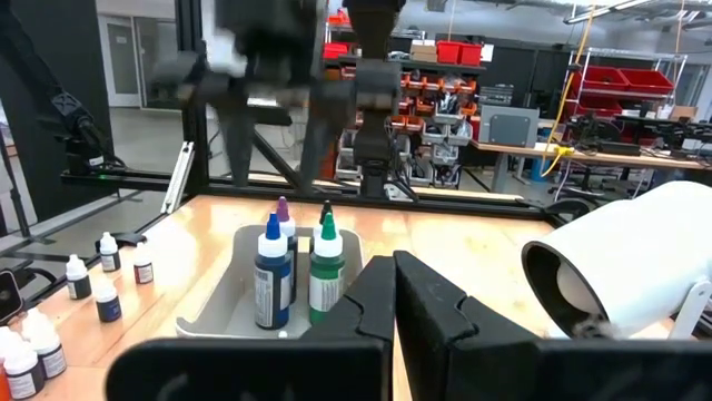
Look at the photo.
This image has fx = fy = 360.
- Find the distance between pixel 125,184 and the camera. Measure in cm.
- Relative to the camera, pixel 125,184 sits at a depth of 74.3 cm.
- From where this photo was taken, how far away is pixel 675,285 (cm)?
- Measured from the camera, pixel 675,285 is 28.1 cm away.
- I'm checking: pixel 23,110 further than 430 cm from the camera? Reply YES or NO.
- NO.
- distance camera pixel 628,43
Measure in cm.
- Pixel 628,43 appears at a camera distance of 408.2 cm.
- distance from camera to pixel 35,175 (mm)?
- Measured from the camera, pixel 35,175 is 2217 mm away.
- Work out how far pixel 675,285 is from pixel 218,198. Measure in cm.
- The real-world distance between pixel 675,285 and pixel 218,198 is approximately 69.0 cm.
